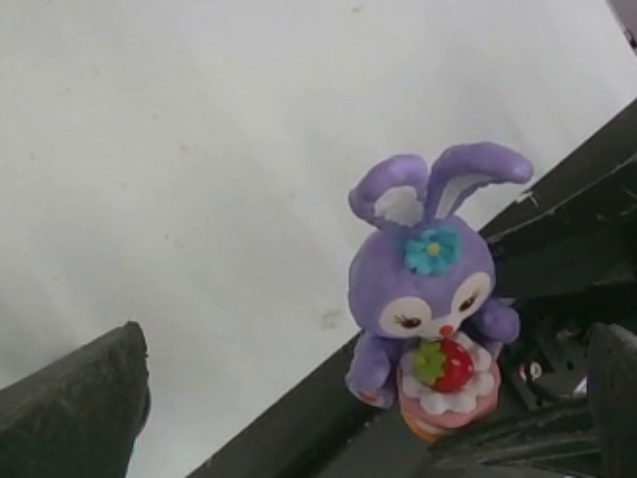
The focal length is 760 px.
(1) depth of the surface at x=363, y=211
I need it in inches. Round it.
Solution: It's 6 in away.
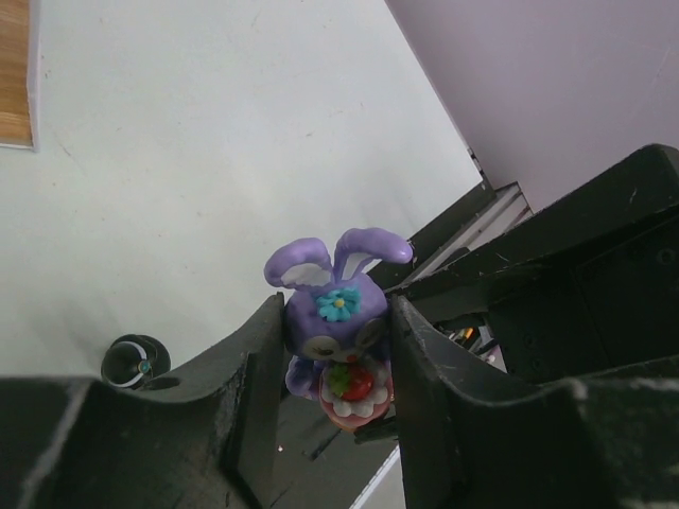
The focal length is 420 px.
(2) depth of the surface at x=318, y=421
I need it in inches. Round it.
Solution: It's 15 in away.
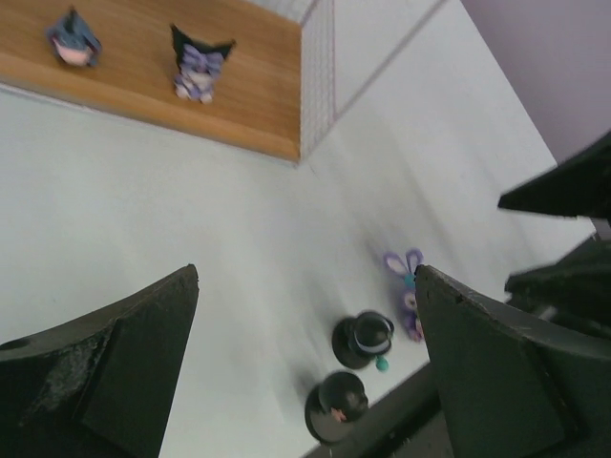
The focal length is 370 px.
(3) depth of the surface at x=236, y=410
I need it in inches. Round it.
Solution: It's 11 in away.
